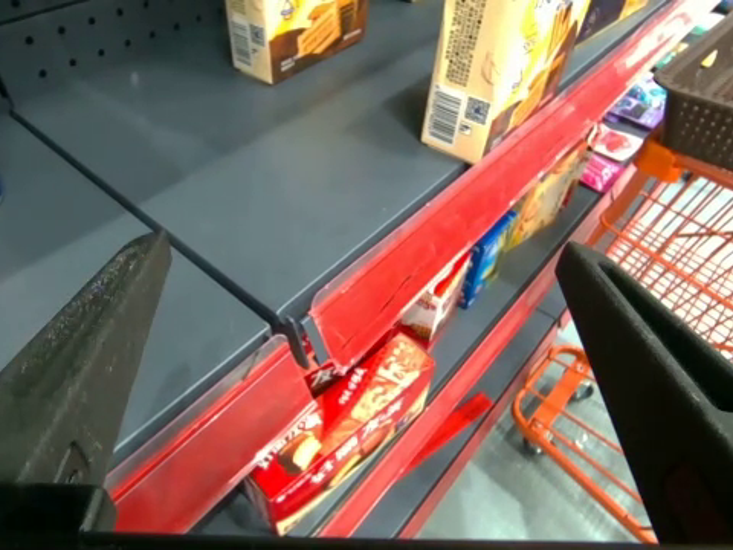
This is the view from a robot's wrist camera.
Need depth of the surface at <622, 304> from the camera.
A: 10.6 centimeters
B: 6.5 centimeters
A

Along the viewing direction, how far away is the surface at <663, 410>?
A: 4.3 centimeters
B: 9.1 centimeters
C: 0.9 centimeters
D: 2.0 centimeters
B

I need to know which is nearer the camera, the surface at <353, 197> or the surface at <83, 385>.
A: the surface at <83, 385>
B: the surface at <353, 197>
A

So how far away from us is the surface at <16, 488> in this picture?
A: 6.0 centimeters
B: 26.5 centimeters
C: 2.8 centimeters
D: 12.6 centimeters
A

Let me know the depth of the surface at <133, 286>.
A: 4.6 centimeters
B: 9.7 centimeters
B

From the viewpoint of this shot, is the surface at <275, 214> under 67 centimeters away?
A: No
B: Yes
B

